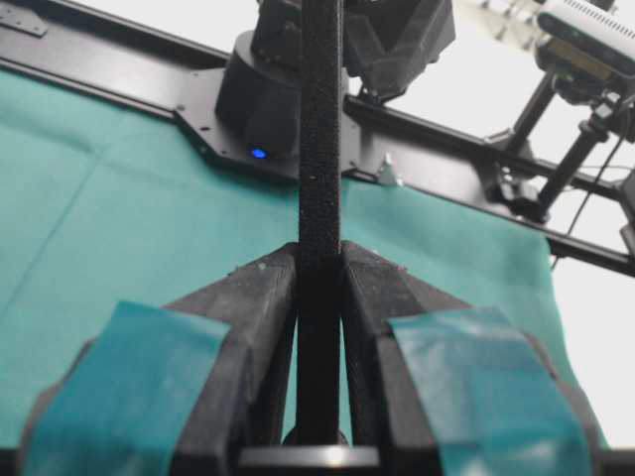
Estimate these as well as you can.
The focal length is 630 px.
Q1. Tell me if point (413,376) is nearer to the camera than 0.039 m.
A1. No

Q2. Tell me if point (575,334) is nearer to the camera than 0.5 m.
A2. No

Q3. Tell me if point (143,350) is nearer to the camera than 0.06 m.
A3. No

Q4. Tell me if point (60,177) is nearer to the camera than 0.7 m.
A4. Yes

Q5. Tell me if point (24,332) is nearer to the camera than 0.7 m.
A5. Yes

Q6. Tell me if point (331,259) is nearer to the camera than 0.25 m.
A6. Yes

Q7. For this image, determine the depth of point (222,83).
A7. Approximately 0.640 m

